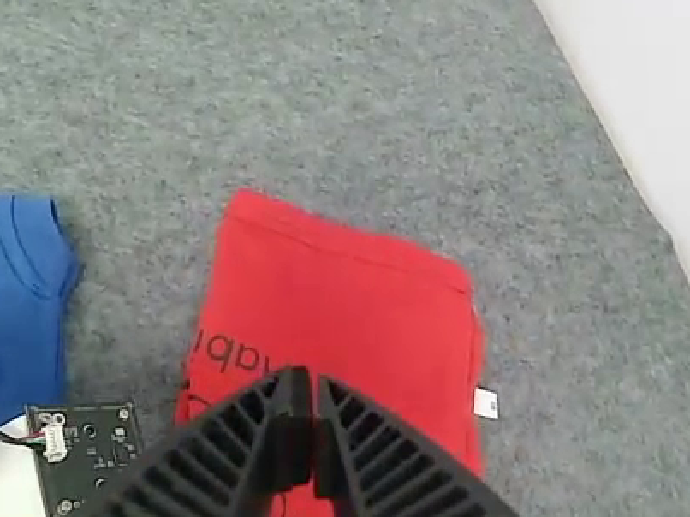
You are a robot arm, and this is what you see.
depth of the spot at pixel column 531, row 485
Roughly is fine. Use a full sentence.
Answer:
The camera is separated from the spot at pixel column 531, row 485 by 42 centimeters.
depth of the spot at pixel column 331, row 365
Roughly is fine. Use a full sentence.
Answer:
The camera is separated from the spot at pixel column 331, row 365 by 39 centimeters.
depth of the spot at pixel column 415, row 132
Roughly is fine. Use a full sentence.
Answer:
The camera is separated from the spot at pixel column 415, row 132 by 51 centimeters.
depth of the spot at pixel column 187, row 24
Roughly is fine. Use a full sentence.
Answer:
The camera is separated from the spot at pixel column 187, row 24 by 49 centimeters.
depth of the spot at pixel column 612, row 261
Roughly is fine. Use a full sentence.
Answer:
The camera is separated from the spot at pixel column 612, row 261 by 52 centimeters.
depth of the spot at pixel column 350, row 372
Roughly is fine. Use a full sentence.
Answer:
The camera is separated from the spot at pixel column 350, row 372 by 39 centimeters.
